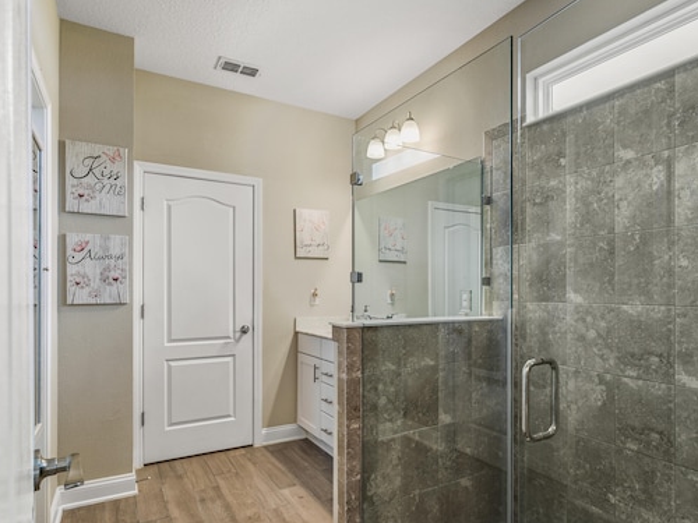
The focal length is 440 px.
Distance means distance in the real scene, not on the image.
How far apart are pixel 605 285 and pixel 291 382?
2661 mm

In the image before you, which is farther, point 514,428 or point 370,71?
point 370,71

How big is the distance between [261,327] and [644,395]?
2.68 meters

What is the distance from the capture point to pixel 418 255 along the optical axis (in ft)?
6.64

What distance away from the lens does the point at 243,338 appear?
346cm

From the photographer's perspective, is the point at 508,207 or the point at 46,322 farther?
the point at 46,322

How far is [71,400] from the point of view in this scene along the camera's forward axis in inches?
101

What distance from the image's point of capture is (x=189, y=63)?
314 centimetres

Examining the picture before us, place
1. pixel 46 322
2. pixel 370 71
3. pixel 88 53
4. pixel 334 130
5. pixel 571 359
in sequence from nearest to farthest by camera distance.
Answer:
pixel 571 359
pixel 46 322
pixel 88 53
pixel 370 71
pixel 334 130

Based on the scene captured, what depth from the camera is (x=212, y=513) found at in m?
2.39

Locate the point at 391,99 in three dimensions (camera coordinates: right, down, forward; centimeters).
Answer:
(35, -131, 360)

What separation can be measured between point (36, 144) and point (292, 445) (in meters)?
2.59

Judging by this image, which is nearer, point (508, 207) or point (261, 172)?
point (508, 207)

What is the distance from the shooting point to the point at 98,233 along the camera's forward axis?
8.82 ft

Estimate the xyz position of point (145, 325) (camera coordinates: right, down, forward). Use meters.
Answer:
(-1.42, 0.45, 3.15)

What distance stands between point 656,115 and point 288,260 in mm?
2765

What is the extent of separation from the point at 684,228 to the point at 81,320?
2.94 meters

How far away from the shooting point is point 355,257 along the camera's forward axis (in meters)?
2.32

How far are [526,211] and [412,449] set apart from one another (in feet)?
3.70

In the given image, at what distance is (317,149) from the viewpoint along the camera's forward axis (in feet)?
12.8

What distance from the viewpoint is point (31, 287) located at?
0.45m

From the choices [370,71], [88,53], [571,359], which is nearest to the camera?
[571,359]

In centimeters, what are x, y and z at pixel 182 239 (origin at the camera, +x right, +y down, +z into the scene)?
(-122, -16, 331)
